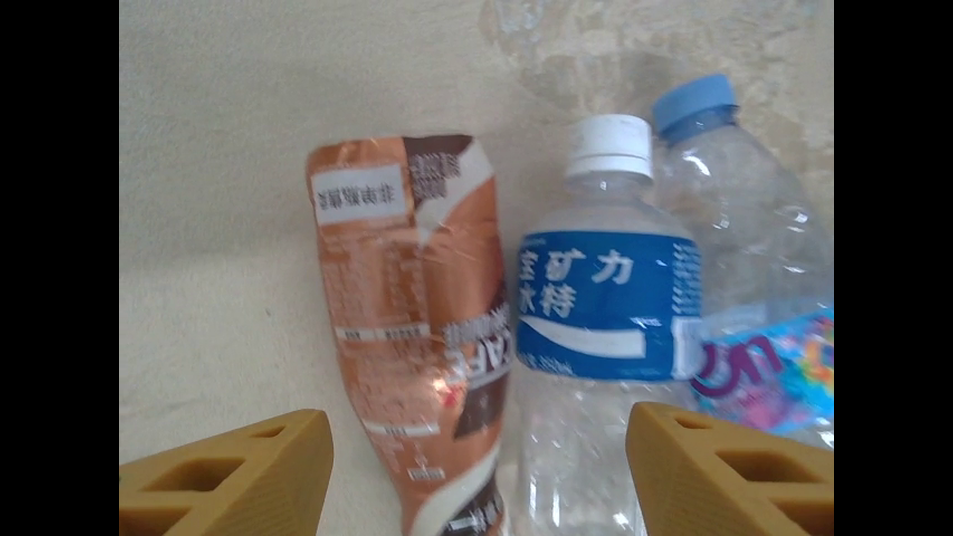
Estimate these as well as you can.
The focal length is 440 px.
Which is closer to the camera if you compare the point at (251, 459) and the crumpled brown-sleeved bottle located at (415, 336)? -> the point at (251, 459)
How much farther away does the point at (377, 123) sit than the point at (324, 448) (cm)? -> around 8.9 cm
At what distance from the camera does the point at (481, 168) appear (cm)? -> around 12.7 cm
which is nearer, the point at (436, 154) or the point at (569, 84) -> the point at (436, 154)
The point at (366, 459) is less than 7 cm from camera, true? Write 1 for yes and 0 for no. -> 0
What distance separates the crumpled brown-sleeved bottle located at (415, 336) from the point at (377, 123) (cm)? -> around 10.0 cm
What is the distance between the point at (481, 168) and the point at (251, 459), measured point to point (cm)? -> around 9.1 cm
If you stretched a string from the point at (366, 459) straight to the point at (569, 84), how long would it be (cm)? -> around 18.3 cm
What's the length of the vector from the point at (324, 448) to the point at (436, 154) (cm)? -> around 7.6 cm
